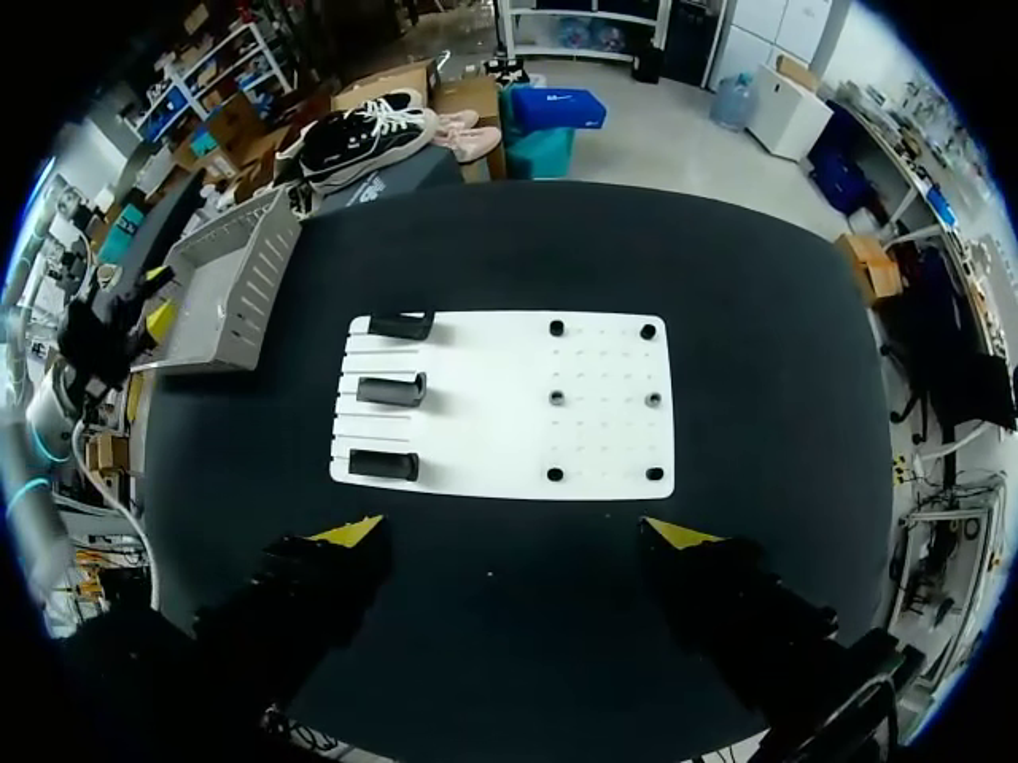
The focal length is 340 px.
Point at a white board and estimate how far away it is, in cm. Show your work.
Location: (485, 433)
Edges: (502, 312), (502, 496)
Apparent span = 496 − 312 = 184 px
Actual span ≈ 15.7 cm
Distance from the camera = focal length × actual span ÷ apparent span = 340 × 15.7 ÷ 184 = 29.0 cm
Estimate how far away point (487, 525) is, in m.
0.258
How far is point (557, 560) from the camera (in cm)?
24.7
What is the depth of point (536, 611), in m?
0.238
